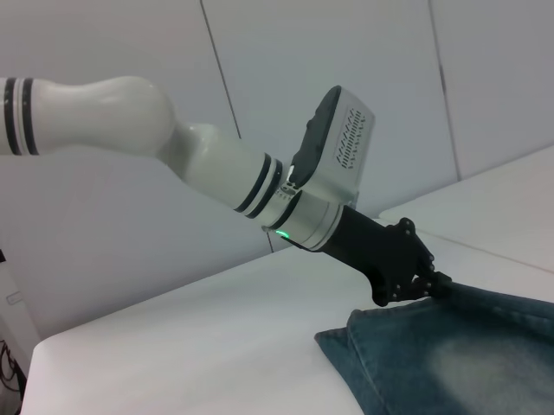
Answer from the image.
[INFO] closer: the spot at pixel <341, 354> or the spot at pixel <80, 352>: spot at pixel <341, 354>
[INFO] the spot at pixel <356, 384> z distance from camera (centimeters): 46.7
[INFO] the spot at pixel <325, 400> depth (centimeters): 47.0
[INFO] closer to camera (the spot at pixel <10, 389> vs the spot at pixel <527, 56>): spot at pixel <527, 56>
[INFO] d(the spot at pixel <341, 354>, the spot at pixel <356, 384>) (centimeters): 5.3
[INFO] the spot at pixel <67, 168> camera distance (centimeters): 75.1
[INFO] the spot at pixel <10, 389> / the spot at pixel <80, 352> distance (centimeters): 156.8
